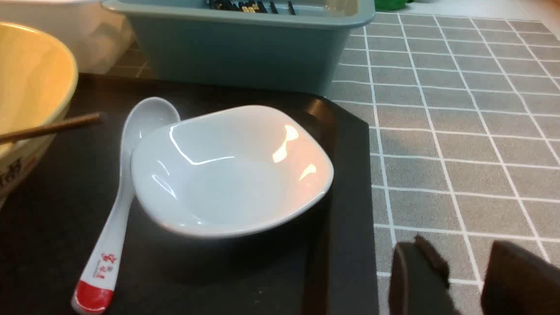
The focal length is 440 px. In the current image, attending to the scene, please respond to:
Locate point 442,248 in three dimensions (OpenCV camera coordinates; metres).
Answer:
(0.107, 0.060, 0.288)

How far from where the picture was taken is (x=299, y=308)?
0.249 meters

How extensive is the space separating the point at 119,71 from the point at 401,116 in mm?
291

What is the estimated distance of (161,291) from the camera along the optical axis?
256 millimetres

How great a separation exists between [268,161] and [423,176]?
0.123m

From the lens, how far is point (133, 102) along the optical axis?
0.413 meters

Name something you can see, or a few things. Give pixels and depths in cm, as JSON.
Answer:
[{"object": "grey table", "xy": [459, 136], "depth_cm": 38.7}]

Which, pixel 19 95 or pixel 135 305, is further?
pixel 19 95

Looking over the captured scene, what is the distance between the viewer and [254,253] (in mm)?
278

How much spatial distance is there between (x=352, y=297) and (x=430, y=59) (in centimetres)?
35.8

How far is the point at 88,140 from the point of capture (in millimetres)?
370

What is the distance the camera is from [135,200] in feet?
1.027

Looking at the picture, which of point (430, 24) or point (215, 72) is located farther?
point (430, 24)

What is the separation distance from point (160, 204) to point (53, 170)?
0.390ft

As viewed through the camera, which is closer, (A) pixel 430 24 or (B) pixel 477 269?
(B) pixel 477 269

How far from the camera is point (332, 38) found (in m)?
0.363

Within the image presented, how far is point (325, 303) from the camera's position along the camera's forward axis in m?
0.220

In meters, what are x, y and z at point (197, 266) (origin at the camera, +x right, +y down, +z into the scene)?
(-0.050, 0.066, 0.270)
